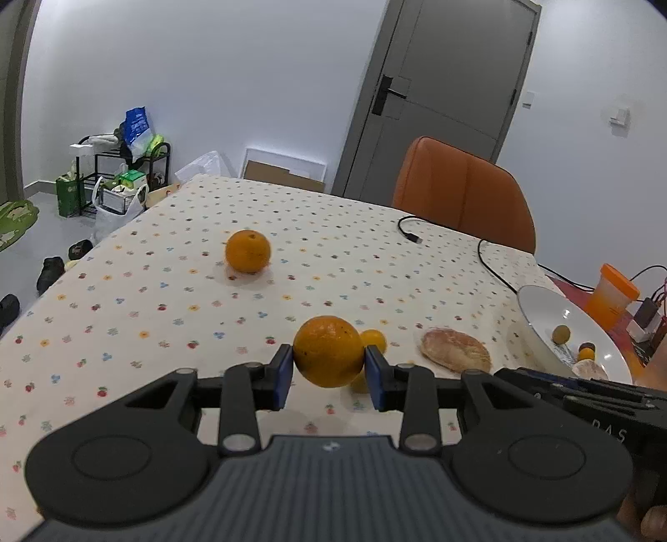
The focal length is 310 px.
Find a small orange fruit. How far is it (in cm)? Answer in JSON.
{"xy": [249, 249], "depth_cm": 26.6}
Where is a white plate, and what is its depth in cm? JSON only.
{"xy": [545, 309], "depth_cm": 34.9}
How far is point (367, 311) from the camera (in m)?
0.283
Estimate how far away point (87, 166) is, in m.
1.446
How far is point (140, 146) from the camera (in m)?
1.341
